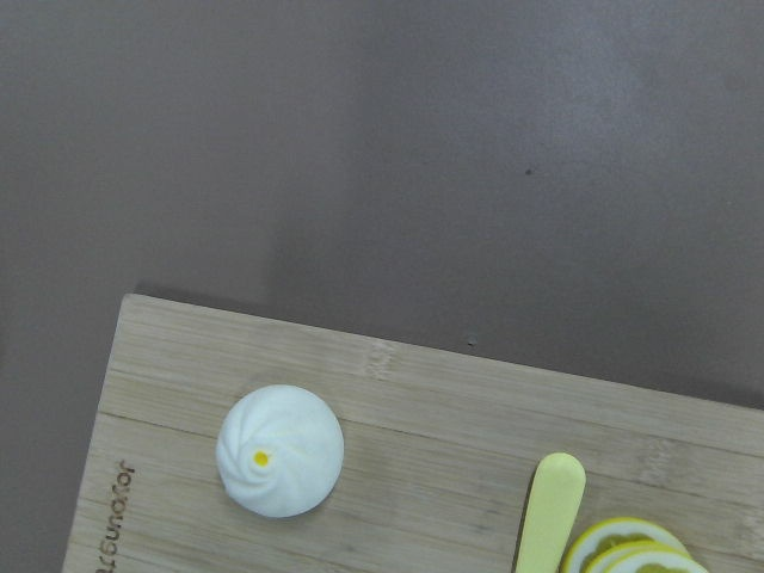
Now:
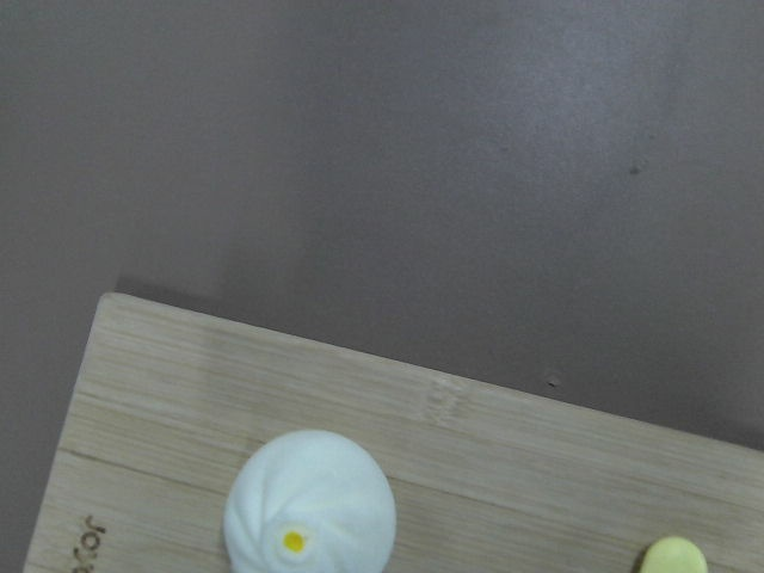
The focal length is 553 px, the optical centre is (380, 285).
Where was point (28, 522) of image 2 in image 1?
[78, 472]
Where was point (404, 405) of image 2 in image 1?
[350, 364]
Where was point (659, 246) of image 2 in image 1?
[550, 231]
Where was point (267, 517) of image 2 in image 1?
[242, 442]
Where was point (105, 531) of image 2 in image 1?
[134, 471]
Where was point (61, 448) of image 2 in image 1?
[99, 411]
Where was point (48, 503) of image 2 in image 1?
[92, 452]
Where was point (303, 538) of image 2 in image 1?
[267, 456]
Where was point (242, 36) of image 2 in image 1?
[221, 92]
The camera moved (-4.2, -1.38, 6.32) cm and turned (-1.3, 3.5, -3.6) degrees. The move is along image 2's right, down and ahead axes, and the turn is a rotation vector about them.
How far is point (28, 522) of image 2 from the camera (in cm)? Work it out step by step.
Same point in image 1: (78, 472)
Lens distortion: small
Corrected for the turn = (78, 472) rotated by (1.3, -3.5, 3.6) degrees = (24, 444)
Parallax in y = 444 - 522 = -78 px
Pixels from centre = 444 - 285 = 159 px
Depth = (focal length * move down - pixels from centre * move ahead) / parallax = (553 * (-1.38) - 159 * 6.32) / (-78) = (-763.14 - 1004.88) / (-78) = -1768.02 / (-78) = 22.7 cm
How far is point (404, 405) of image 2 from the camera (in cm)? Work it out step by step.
Same point in image 1: (350, 364)
Lens distortion: small
Corrected for the turn = (350, 364) rotated by (1.3, -3.5, 3.6) degrees = (312, 349)
Parallax in x = 312 - 404 = -92 px
Pixels from centre = 312 - 380 = -68 px
Depth = (focal length * move right - pixels from centre * move ahead) / parallax = (553 * (-4.2) - (-68) * 6.32) / (-92) = (-2322.6 - (-429.76)) / (-92) = -1892.84 / (-92) = 20.6 cm
